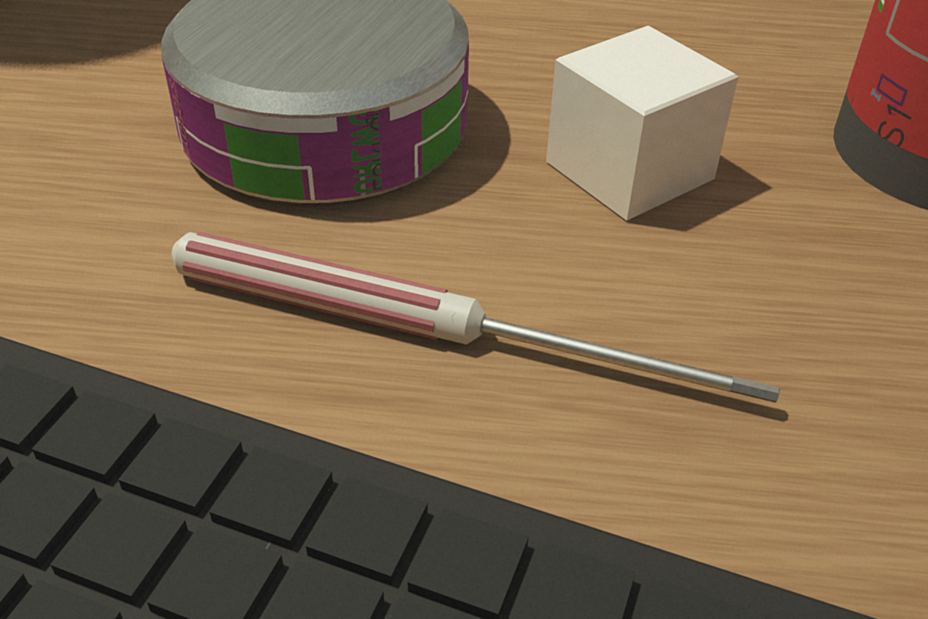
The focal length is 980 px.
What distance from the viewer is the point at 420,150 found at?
0.263 meters

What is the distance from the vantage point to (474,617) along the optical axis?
161 mm

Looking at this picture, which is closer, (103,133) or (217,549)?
(217,549)

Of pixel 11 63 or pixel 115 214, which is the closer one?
pixel 115 214

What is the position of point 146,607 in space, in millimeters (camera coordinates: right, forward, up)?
(-52, 162, -49)

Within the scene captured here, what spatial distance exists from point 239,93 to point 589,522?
0.136m

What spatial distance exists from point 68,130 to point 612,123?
6.34 inches

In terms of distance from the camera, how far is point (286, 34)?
0.264 metres

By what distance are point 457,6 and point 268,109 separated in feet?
0.450

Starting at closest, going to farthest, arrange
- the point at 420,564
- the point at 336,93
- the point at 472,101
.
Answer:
the point at 420,564, the point at 336,93, the point at 472,101

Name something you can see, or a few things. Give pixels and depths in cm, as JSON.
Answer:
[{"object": "cube", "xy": [639, 119], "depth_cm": 24.3}]

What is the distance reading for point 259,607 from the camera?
0.162m

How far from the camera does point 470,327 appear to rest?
22.1cm

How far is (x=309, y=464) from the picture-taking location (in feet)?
0.591

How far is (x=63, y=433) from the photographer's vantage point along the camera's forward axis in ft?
0.605

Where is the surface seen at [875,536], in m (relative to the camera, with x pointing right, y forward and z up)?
(0.081, 0.191, -0.045)

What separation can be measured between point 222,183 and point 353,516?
126 millimetres

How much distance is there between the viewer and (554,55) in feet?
1.084
